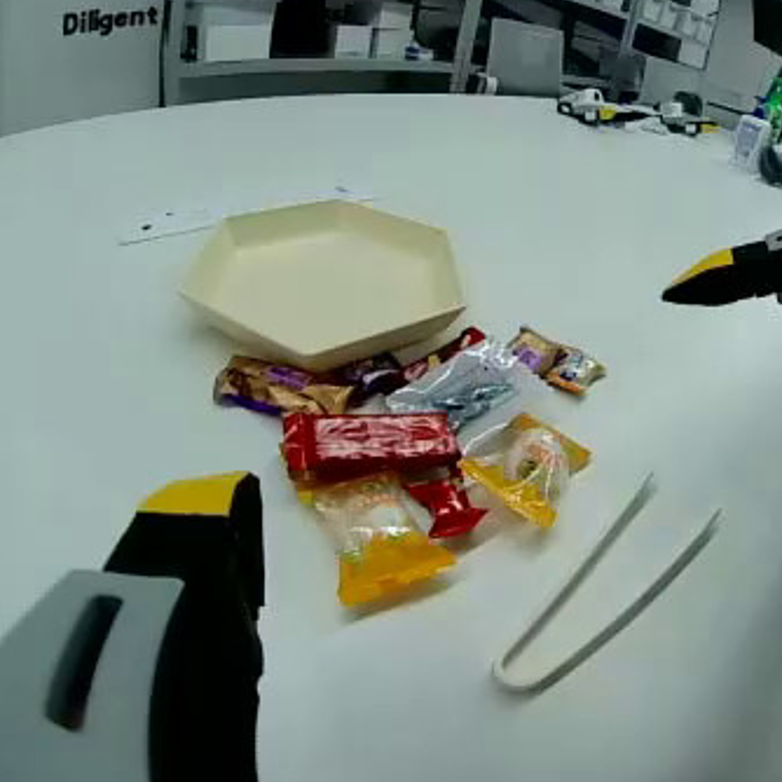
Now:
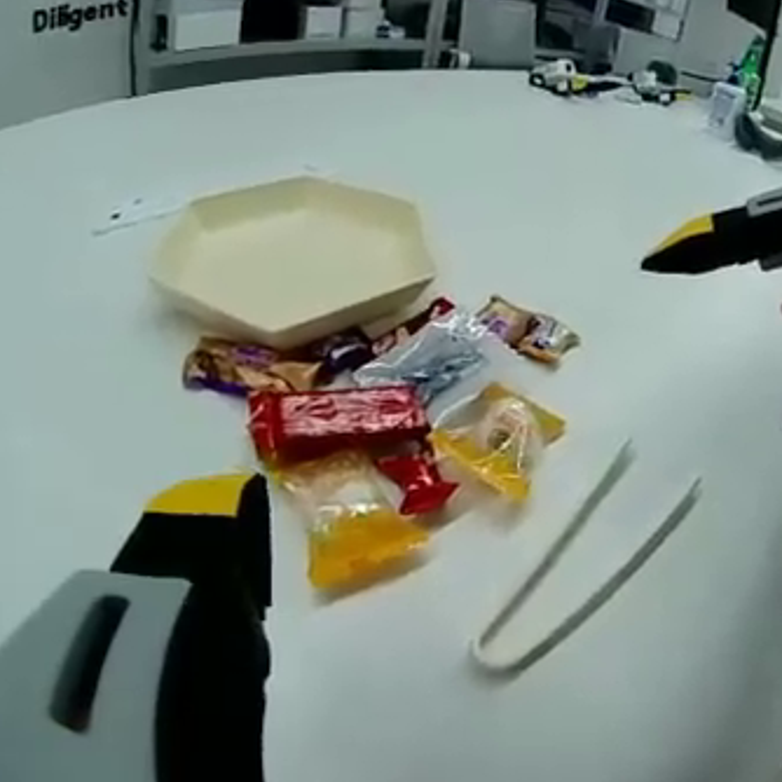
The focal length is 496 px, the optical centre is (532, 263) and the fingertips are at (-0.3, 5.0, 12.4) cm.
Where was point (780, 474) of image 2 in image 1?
out of view
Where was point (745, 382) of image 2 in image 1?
[761, 414]
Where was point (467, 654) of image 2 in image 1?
[488, 674]
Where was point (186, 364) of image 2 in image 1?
[217, 381]
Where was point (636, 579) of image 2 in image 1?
[655, 605]
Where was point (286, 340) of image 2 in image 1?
[320, 363]
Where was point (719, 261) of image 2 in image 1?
[738, 293]
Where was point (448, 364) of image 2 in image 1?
[478, 392]
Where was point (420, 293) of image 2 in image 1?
[451, 322]
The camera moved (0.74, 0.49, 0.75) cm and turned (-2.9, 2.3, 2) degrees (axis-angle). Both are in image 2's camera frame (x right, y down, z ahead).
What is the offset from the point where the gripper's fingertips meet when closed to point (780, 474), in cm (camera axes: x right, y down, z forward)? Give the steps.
Same point in image 1: out of view, so can't triangulate
Depth ≈ 25.4 cm
Right of the camera ≈ 15.1 cm
Down from the camera ≈ 12.8 cm
From the fingertips = (right, down, depth) - fingertips = (15.1, 12.8, 25.4) - (-0.3, 5.0, 12.4) = (15.4, 7.8, 13.0) cm
Would closing now pinch that exact spot? no
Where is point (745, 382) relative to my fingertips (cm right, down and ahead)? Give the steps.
Same point in image 1: (761, 414)
Lens distortion: too large to triangulate
Depth ≈ 32.9 cm
Right of the camera ≈ 15.4 cm
Down from the camera ≈ 8.7 cm
From the fingertips = (right, down, depth) - fingertips = (15.4, 8.7, 32.9) - (-0.3, 5.0, 12.4) = (15.7, 3.7, 20.5) cm
Would closing now pinch that exact spot? no
